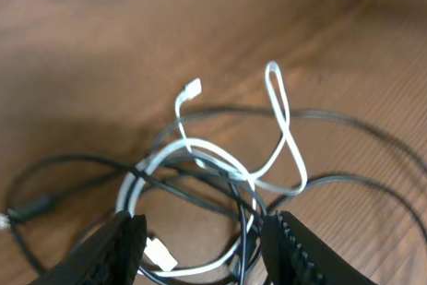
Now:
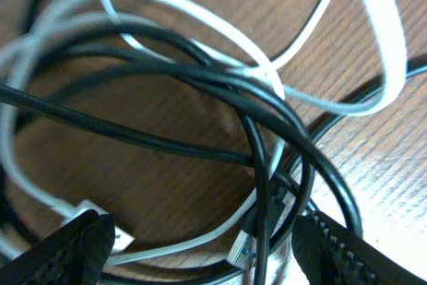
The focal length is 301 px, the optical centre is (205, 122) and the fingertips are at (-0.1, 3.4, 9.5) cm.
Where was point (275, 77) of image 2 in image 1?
[251, 181]
